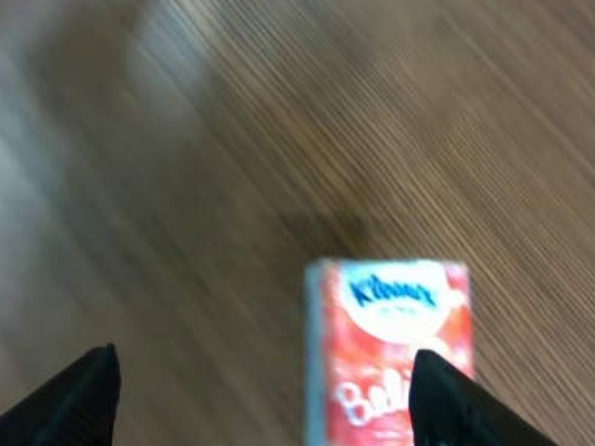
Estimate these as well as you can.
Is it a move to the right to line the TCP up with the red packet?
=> Yep
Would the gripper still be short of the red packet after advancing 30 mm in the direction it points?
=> Yep
